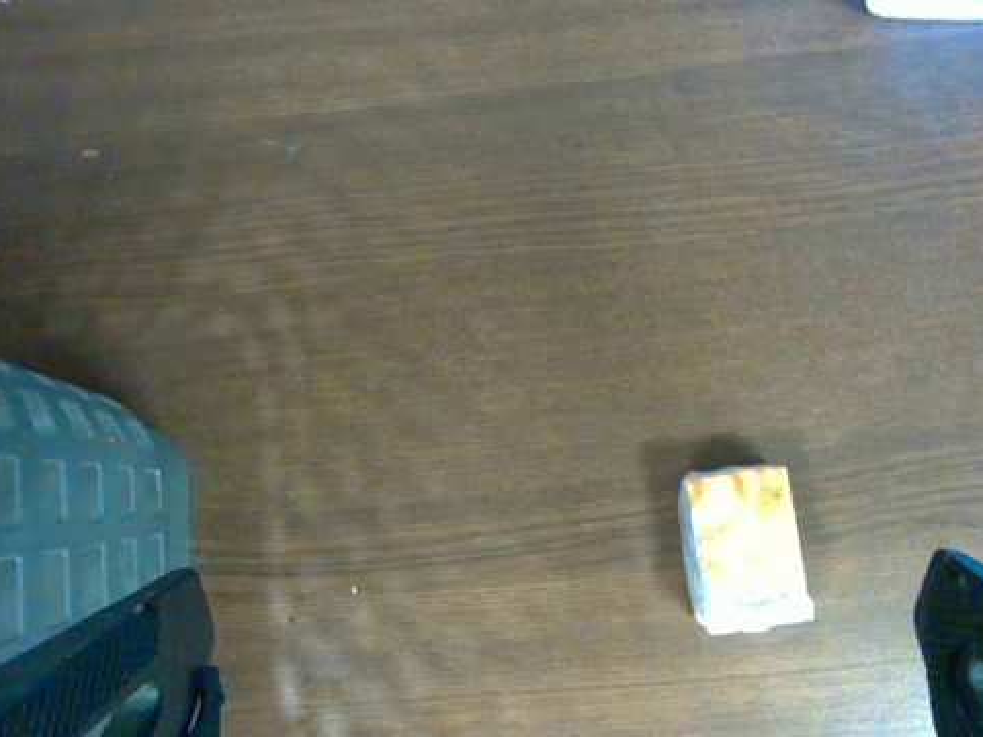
[request] Determine how far the end effector tips are from the grey perforated basket at x=39, y=484. [inches] Roughly is fine. Leave out the unit.
[reply] 9
